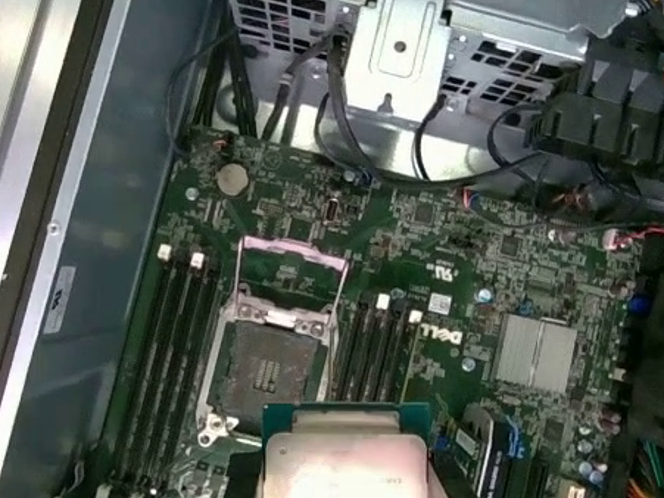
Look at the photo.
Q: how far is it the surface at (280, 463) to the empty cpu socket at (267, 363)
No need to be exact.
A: Somewhere around 8 inches.
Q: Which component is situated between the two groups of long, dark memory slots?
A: The processor socket
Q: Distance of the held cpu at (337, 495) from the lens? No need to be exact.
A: Depth: 6 inches.
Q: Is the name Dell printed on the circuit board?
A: Yes, the name Dell is printed on the circuit board.
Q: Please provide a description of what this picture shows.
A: The picture shows the inside of a computer case with a green motherboard, an empty processor socket, memory slots and cables, while a processor is held in the foreground.
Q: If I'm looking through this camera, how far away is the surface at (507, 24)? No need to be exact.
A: I'd estimate 12 inches.
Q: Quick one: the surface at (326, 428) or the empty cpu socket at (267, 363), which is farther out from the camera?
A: The more distant is the empty cpu socket at (267, 363).
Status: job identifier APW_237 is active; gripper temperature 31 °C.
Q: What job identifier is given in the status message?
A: The job identifier given is APW_237.
